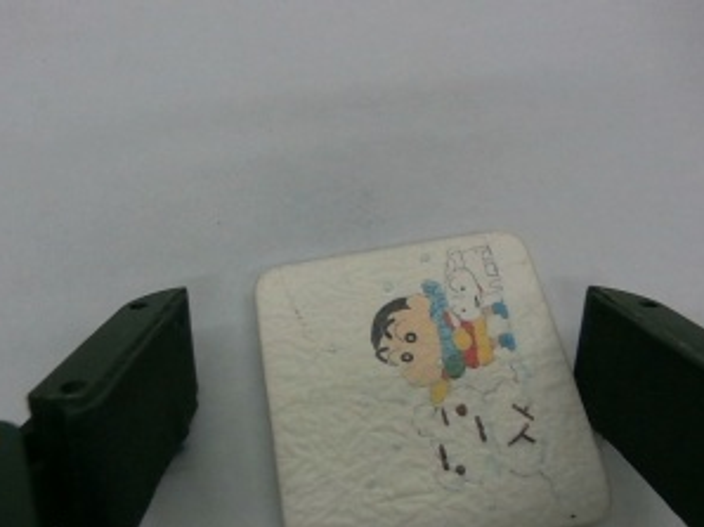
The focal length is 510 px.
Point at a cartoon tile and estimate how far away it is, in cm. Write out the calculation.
Pixel: (438, 454)
Opposite edges: (273, 426), (569, 377)
Size in pixels = √((569 - 273)² + (426 - 377)²) = 300 px
Actual size ≈ 5.6 cm
Depth = focal length · actual size / size in pixels = 510 · 5.6 / 300 = 9.5 cm
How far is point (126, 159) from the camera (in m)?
0.12
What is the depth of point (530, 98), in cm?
13.1
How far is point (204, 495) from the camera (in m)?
0.10
